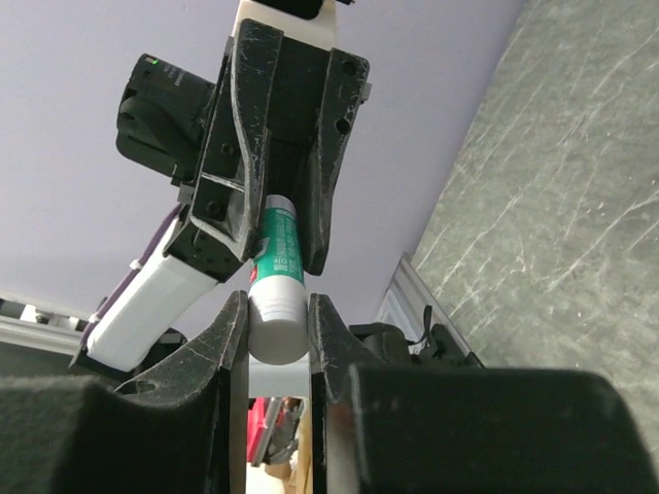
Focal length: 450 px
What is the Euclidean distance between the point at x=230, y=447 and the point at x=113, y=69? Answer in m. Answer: 0.712 meters
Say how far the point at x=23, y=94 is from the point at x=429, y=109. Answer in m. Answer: 0.625 meters
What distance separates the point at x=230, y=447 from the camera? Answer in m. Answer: 0.072 meters
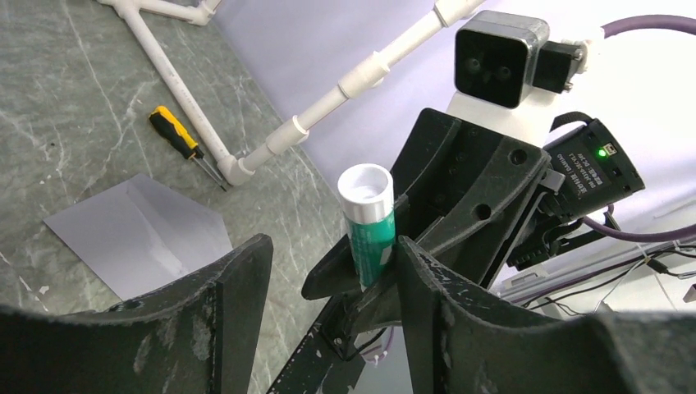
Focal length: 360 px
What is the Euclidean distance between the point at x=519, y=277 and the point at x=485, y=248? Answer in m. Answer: 0.778 meters
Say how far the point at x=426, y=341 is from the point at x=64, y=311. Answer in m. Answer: 0.402 meters
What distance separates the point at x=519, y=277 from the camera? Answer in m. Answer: 0.858 meters
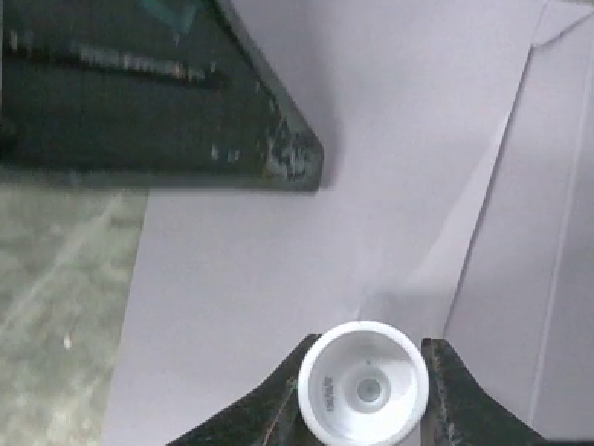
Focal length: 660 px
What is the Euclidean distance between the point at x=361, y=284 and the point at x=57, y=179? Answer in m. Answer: 0.078 meters
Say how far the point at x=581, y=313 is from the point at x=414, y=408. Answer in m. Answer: 0.076 meters
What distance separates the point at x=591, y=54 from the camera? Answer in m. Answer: 0.170 meters
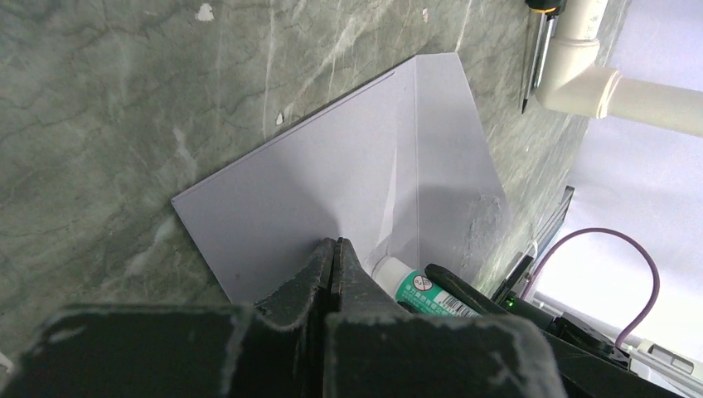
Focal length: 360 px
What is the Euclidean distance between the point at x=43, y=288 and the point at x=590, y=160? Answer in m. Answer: 0.696 meters
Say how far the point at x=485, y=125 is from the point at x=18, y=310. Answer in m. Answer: 0.235 meters
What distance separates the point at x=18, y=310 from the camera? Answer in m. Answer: 0.078 meters
